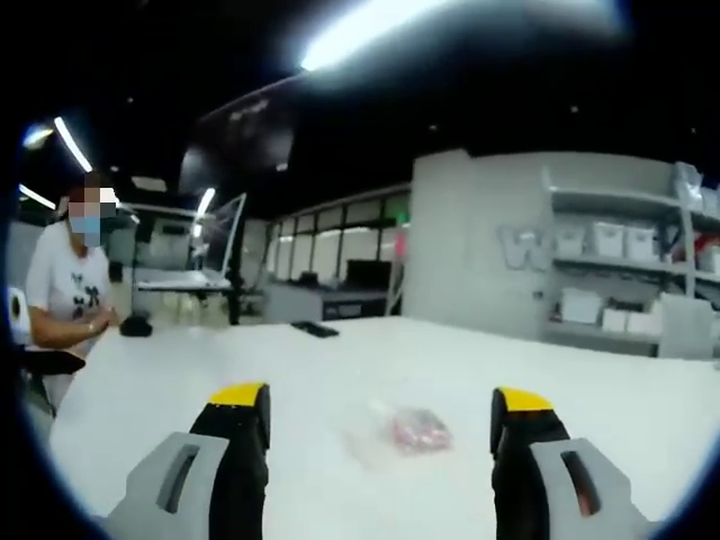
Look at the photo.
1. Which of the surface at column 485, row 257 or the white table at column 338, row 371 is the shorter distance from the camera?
the white table at column 338, row 371
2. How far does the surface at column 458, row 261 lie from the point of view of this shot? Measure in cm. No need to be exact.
roughly 265 cm
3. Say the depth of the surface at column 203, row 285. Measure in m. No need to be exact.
roughly 0.49 m
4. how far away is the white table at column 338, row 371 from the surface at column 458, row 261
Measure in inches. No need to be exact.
roughly 97 in
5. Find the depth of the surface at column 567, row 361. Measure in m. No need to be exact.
roughly 0.50 m
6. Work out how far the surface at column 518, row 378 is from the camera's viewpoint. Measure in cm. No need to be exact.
roughly 42 cm
